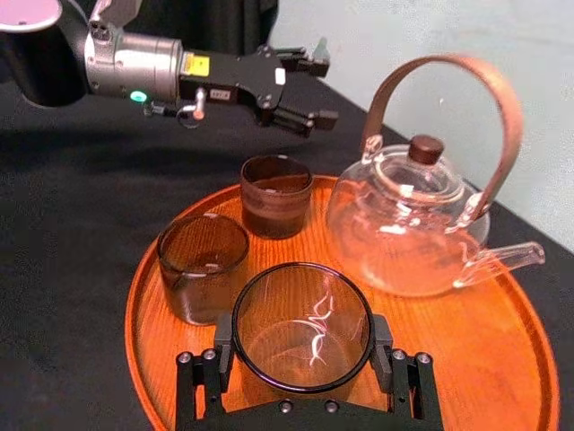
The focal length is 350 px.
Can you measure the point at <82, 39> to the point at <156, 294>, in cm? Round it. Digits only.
22

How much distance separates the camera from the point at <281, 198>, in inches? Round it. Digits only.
13

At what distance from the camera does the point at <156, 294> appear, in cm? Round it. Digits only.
29

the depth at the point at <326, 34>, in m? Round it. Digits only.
0.75

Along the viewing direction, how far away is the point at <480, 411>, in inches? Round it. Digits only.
9

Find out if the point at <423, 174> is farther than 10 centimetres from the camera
yes

